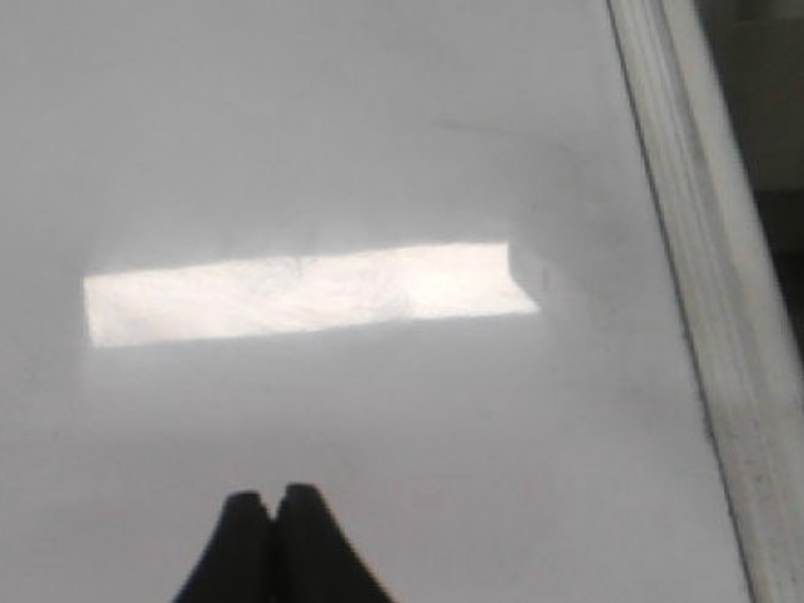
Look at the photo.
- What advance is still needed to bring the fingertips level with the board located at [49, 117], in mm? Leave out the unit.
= 135
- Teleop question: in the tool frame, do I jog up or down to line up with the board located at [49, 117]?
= up
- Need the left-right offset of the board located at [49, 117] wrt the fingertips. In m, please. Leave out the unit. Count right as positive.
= -0.056
